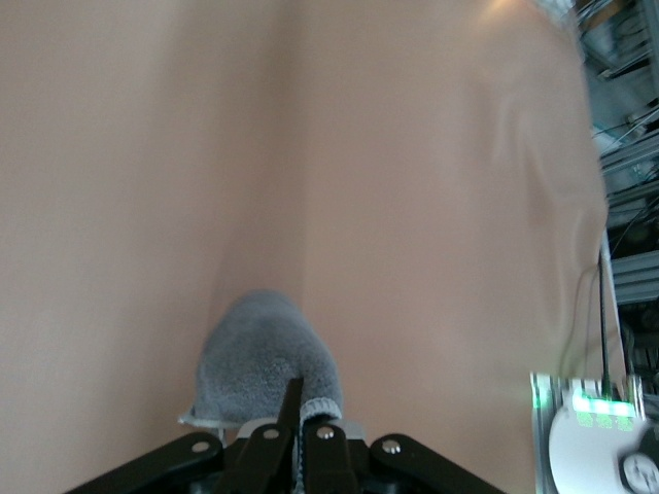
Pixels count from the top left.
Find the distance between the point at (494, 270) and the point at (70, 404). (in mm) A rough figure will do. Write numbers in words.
Five hundred forty millimetres.
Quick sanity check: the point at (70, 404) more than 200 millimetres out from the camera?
Yes.
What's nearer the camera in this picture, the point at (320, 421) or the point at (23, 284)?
The point at (320, 421).
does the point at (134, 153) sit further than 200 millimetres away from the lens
Yes.
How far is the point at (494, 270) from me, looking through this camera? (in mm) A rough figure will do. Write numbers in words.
Five hundred ninety-six millimetres.
